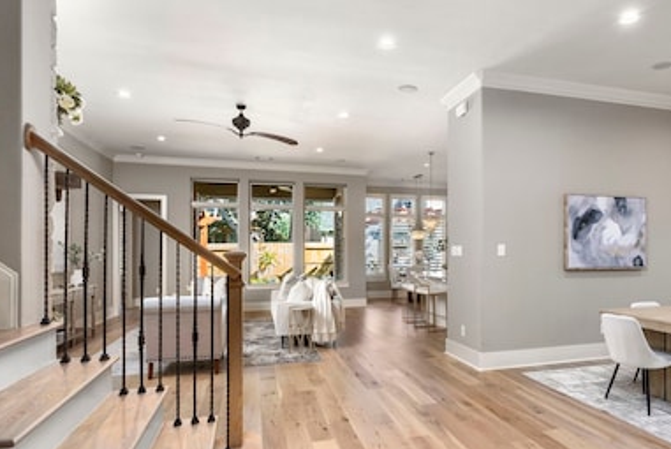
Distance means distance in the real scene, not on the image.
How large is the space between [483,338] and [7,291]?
3.99m

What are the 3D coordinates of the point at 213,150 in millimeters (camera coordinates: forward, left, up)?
(9040, 2129, 1322)

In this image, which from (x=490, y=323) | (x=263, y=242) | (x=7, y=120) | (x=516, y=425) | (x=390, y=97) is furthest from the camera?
(x=263, y=242)

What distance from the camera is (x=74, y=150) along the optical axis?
788 centimetres

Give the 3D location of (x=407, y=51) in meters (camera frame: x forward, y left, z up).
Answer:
(4.39, -0.71, 1.60)

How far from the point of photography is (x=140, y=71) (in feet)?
17.1

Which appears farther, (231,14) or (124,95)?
(124,95)

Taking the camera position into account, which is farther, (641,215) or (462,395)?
(641,215)

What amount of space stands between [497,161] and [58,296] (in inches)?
216

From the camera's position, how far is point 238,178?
10.1m

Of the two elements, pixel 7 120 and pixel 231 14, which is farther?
pixel 231 14

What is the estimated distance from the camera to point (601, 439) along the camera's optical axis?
113 inches

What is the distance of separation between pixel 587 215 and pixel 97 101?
6.05 meters

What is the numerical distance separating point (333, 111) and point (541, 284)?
348 centimetres

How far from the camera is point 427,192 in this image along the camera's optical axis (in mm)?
12386

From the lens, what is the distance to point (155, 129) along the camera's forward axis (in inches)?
298

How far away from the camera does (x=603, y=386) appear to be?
13.0 feet

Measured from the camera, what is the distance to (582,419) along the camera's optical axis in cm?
321

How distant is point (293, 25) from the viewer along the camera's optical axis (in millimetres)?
3998

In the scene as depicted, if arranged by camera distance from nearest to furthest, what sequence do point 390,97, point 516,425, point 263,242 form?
point 516,425, point 390,97, point 263,242

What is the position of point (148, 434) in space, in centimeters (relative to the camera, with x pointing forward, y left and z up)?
(229, 85, -99)

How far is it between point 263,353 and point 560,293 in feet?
12.1

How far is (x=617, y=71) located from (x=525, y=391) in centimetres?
343
